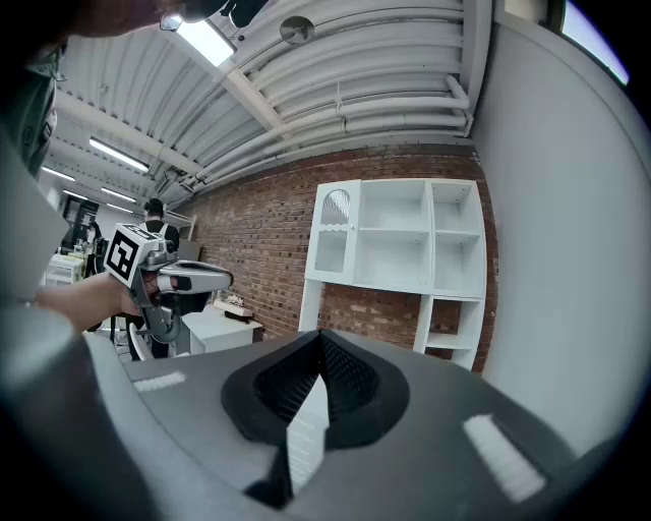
Input: What's the spatial distance between point [285, 262] and point [412, 329]? (Unit: meters) Digits only.
Output: 1.20
Input: Quick one: how much further out is point [285, 262] than point [423, 184]? (Unit: meters) Digits only.
Output: 0.64
Input: Would you say point [317, 168] or point [224, 238] is farther from the camera?
Output: point [224, 238]
Input: Tell me the distance from the viewpoint to point [234, 321]. (Unit: meters) Digits only.
Output: 1.32
Input: Work out how much farther point [220, 166] lies from the camera than point [412, 329] does. (Unit: meters) Digits only.
Output: 0.80
Input: If you stretched a string from point [423, 184] straight to point [317, 168], how long would it be? (Unit: meters) Digits only.
Output: 1.06
Input: Give the 3D distance separating point [220, 166] and point [224, 238]. (Unit: meters) Digits only.
Output: 1.03
